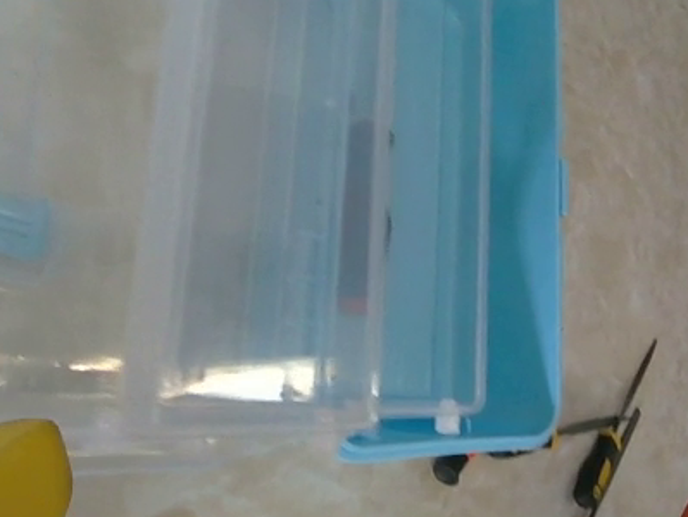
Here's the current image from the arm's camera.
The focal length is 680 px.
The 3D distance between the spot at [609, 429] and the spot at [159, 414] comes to 0.42 metres.
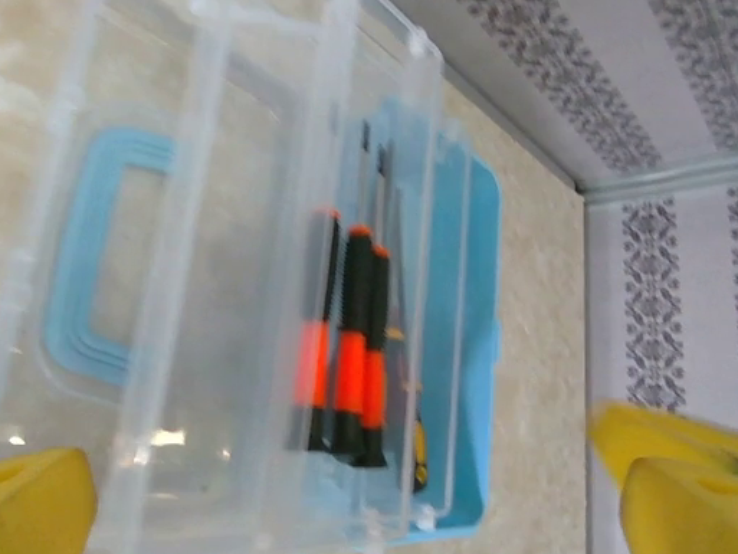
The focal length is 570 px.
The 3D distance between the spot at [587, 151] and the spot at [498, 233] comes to 0.40 metres.
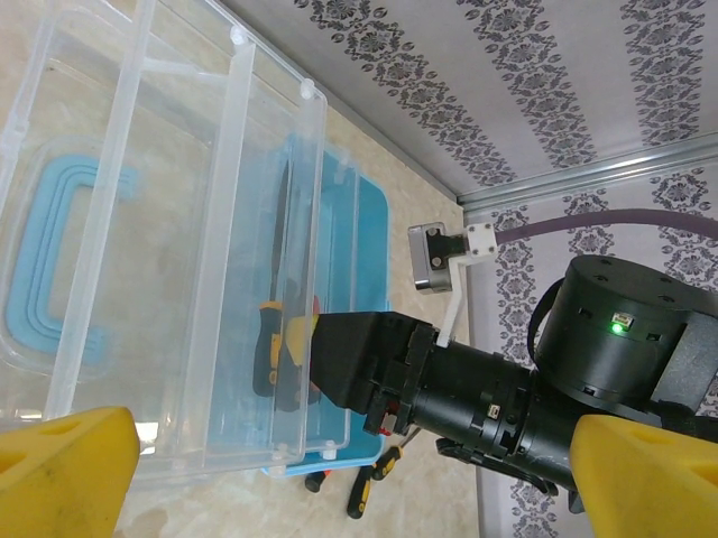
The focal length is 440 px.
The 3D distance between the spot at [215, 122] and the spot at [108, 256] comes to 0.16 metres.
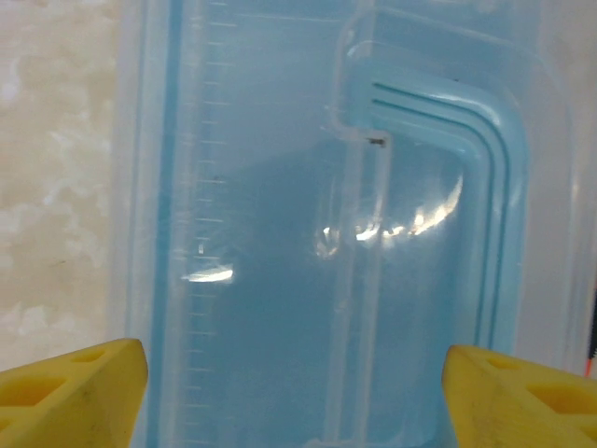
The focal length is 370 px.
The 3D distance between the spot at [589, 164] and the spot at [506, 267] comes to 0.08 metres.
